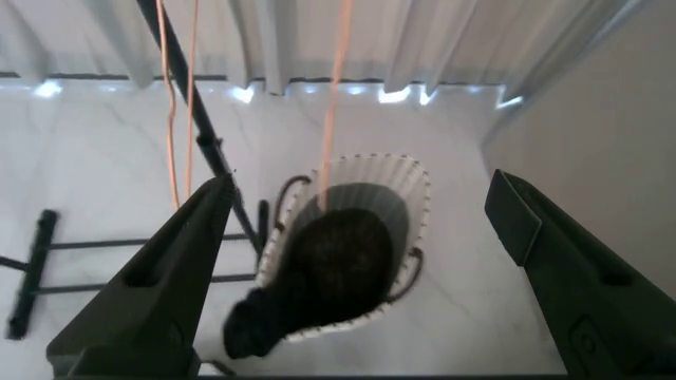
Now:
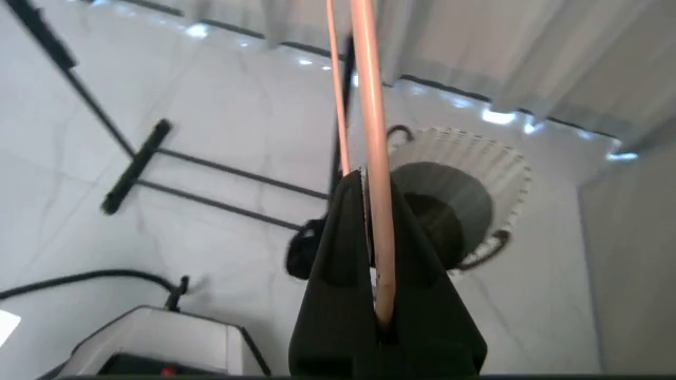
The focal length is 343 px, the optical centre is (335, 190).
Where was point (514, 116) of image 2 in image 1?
[409, 90]
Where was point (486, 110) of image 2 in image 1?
[381, 91]
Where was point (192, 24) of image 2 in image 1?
[40, 83]
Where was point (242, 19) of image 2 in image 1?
[96, 64]
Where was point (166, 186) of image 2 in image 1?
[75, 283]
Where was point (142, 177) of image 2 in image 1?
[43, 285]
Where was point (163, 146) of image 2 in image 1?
[55, 241]
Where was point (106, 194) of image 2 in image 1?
[6, 322]
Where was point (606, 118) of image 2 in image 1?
[488, 70]
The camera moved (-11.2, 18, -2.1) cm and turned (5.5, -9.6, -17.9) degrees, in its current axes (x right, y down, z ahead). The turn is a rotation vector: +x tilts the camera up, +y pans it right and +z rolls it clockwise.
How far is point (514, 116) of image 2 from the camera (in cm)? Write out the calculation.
Match in image 1: (409, 90)
Lens distortion: small
With the camera's turn undone = (409, 90) rotated by (-5.5, 9.6, 17.9) degrees = (493, 157)
Parallax in y = 157 - 116 = 41 px
Pixels from centre = 157 - 190 = -33 px
Depth = (focal length · move down - pixels from centre · move ahead) / parallax = (343 · 18 - (-33) · (-2.1)) / 41 = (6174 - 69.3) / 41 = 6104.7 / 41 = 148.9 cm
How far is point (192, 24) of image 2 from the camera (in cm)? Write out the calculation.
Match in image 1: (40, 83)
Lens distortion: small
With the camera's turn undone = (40, 83) rotated by (-5.5, 9.6, 17.9) degrees = (169, 62)
Parallax in y = 62 - 24 = 38 px
Pixels from centre = 62 - 190 = -128 px
Depth = (focal length · move down - pixels from centre · move ahead) / parallax = (343 · 18 - (-128) · (-2.1)) / 38 = (6174 - 268.8) / 38 = 5905.2 / 38 = 155.4 cm
